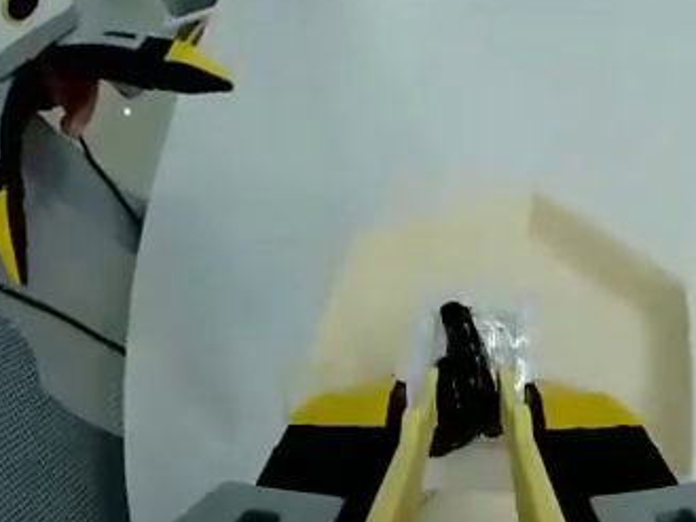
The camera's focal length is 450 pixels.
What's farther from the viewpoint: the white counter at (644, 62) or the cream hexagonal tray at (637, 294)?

the white counter

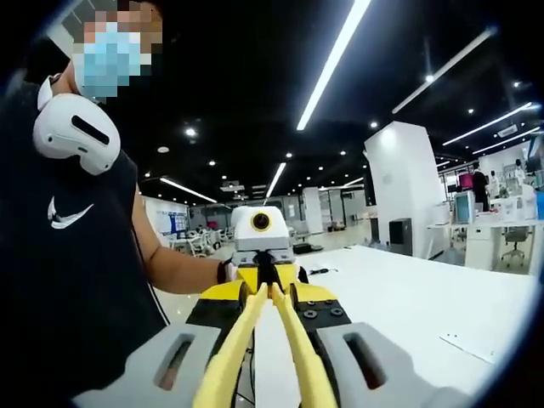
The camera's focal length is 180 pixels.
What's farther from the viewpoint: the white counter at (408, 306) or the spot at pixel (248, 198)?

the spot at pixel (248, 198)

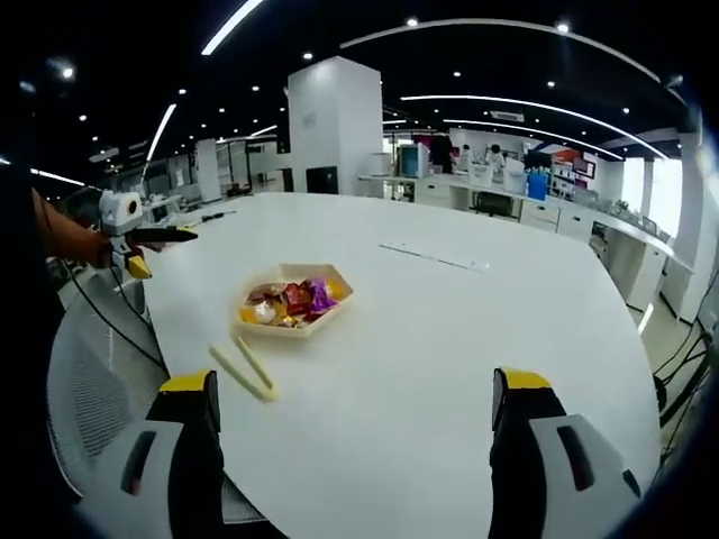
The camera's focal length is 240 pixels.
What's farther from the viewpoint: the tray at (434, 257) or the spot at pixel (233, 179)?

the spot at pixel (233, 179)

